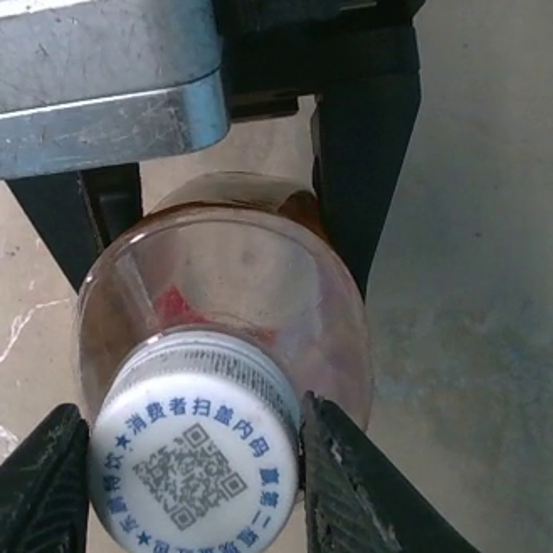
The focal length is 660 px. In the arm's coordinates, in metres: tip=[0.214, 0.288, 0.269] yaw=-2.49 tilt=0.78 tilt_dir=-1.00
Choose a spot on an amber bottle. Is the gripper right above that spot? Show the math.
Amber bottle: at (219, 291)
Where the gripper would land: (195, 435)
Error right in the picture ≈ 0.007 m
Error up in the picture ≈ 0.026 m
Picture right, in the arm's axes = (cos(yaw), sin(yaw)) = (cos(-2.49), sin(-2.49)) = (-0.795, -0.606)
Picture up, in the arm's axes = (-sin(yaw), cos(yaw)) = (0.606, -0.795)
Move = error right × picture right + error up × picture up = 0.007 × (-0.795, -0.606) + 0.026 × (0.606, -0.795) = (0.010, -0.025) m
Goal = tip + move = (0.214, 0.288) + (0.010, -0.025) = (0.224, 0.263) m
Length of the move = √(0.010² + (-0.025)²) = 0.027 m
Lined up (within 0.02 m)? 0.027 ≥ 0.02, so no
